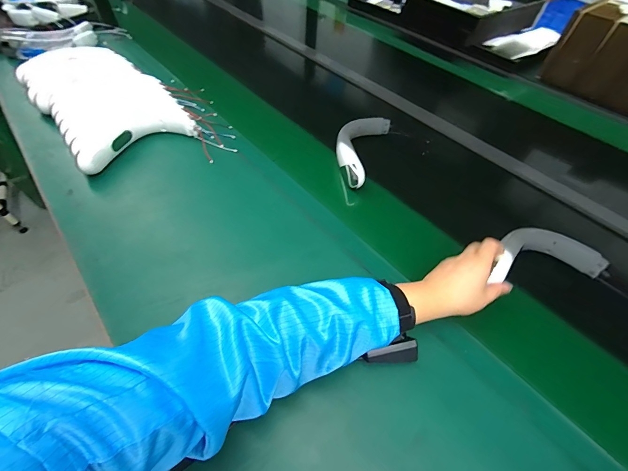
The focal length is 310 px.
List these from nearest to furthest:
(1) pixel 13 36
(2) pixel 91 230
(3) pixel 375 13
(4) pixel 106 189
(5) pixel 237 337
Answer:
(5) pixel 237 337 → (2) pixel 91 230 → (4) pixel 106 189 → (1) pixel 13 36 → (3) pixel 375 13

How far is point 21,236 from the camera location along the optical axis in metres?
1.44

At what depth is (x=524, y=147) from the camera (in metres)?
1.20

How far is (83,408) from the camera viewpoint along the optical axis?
0.615 ft

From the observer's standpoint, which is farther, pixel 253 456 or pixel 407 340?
pixel 407 340

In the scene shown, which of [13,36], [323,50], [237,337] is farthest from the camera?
[323,50]

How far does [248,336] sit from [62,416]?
13.8 centimetres

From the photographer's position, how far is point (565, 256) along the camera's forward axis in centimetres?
52.9

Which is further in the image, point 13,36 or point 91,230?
point 13,36

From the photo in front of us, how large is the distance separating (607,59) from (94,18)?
156.7 centimetres

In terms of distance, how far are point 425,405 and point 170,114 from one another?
0.72 m

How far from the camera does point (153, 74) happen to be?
0.82 m

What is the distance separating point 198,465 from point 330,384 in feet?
0.55

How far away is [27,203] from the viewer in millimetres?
1486

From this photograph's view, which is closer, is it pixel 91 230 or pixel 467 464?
pixel 467 464

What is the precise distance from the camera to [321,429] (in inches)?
14.41

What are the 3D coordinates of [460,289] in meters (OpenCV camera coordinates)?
(0.191, 0.071, 0.407)

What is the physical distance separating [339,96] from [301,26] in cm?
45.7

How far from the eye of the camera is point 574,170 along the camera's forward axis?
106.4 centimetres

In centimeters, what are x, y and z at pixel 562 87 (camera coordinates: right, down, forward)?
(77.1, -46.1, 96.9)

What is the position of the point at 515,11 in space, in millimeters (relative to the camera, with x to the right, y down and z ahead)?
(714, -792, 1106)

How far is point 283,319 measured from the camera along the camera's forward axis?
1.032ft

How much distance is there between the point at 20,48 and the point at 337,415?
48.62 inches
